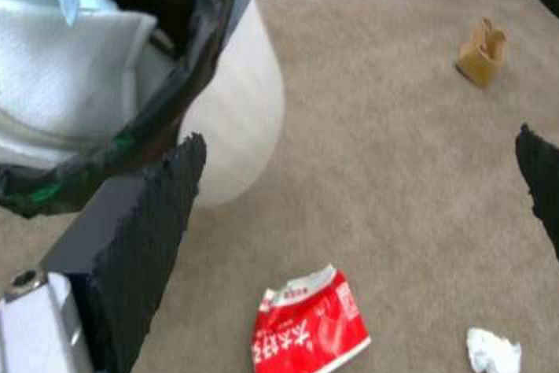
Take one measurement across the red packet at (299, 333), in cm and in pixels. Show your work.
True size ≈ 15.1 cm
Opposite edges: (252, 353), (358, 310)
Size in pixels = √((358 − 252)² + (353 − 310)²) = 114 px
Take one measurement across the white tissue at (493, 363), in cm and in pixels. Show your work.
True size ≈ 6.9 cm
Opposite edges: (470, 363), (520, 363)
Size in pixels = 520 − 470 = 50 px
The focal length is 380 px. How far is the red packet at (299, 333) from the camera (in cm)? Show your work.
Depth = focal length × true size / size in pixels = 380 × 15.1 / 114 = 50.3 cm
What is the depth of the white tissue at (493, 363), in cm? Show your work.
Depth = focal length × true size / size in pixels = 380 × 6.9 / 50 = 52.4 cm
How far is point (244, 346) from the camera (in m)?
0.495
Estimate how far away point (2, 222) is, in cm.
49.0
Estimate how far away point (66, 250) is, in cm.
7.7
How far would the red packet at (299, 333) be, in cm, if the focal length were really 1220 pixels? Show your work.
Depth = focal length × true size / size in pixels = 1220 × 15.1 / 114 = 161.6 cm
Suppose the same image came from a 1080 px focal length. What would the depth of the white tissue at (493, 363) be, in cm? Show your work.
Depth = focal length × true size / size in pixels = 1080 × 6.9 / 50 = 149.0 cm
